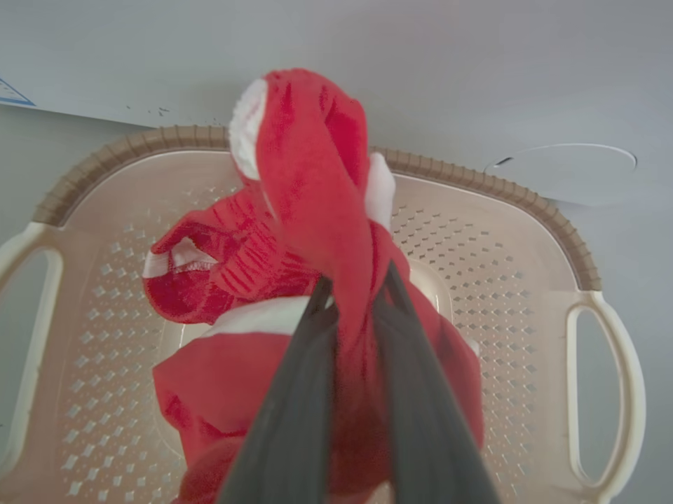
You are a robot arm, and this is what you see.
measured depth of the spot at column 162, row 210 = 228 millimetres.
lens-to-spot at column 247, row 47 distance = 196 millimetres.
the spot at column 219, row 62 z distance from camera = 212 millimetres.
range the spot at column 474, row 294 to the spot at column 162, row 210 = 251 millimetres.
camera proximity the spot at column 488, row 73 vs the spot at column 474, row 294 = The spot at column 488, row 73.
